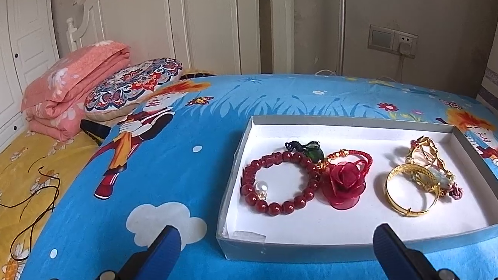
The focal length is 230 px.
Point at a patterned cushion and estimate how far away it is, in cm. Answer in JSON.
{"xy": [134, 83], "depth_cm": 55.8}
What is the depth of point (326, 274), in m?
0.16
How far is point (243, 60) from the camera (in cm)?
81.7
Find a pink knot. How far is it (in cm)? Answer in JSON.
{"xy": [456, 192], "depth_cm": 18.7}
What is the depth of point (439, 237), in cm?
13.9
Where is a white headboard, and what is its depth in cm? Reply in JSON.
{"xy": [172, 8], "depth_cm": 73.6}
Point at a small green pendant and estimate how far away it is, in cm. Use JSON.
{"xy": [308, 148], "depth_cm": 25.6}
